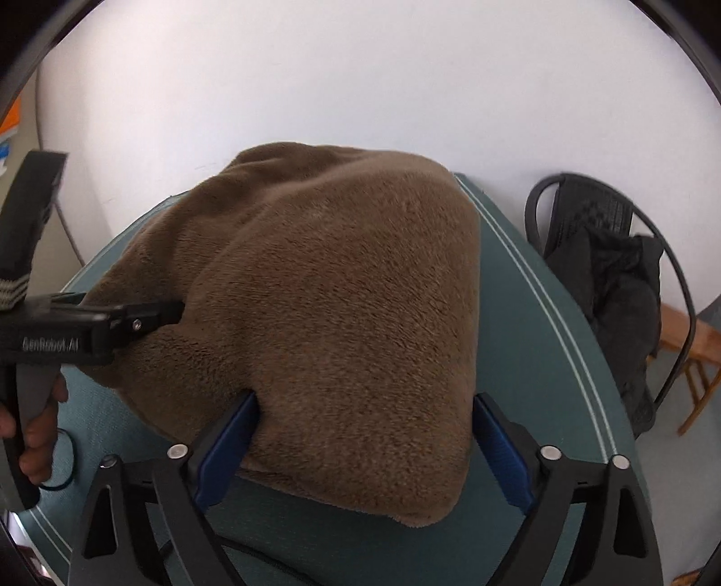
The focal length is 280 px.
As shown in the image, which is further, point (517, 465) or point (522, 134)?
point (522, 134)

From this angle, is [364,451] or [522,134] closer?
[364,451]

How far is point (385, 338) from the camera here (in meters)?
0.09

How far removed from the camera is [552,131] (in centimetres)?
44.2

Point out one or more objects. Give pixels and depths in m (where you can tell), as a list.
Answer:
- teal mat [540, 338]: 0.195 m
- black chair [592, 207]

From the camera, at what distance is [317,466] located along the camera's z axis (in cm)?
7.8

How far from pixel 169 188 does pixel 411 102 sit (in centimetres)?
63.0

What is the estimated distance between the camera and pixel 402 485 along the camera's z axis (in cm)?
7.2

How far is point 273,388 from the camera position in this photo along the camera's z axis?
0.09 metres

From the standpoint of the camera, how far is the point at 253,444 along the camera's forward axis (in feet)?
0.28

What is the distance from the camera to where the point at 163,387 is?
0.10 metres

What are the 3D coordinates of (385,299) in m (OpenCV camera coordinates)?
(0.008, -0.005, 0.097)

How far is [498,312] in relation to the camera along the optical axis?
22.0 centimetres

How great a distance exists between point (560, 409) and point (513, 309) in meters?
0.10

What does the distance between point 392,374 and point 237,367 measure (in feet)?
0.20

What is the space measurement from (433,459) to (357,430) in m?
0.03

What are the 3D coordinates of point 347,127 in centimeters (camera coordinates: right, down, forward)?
(-3.3, -39.7, 48.9)

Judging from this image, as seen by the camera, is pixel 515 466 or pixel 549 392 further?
pixel 549 392
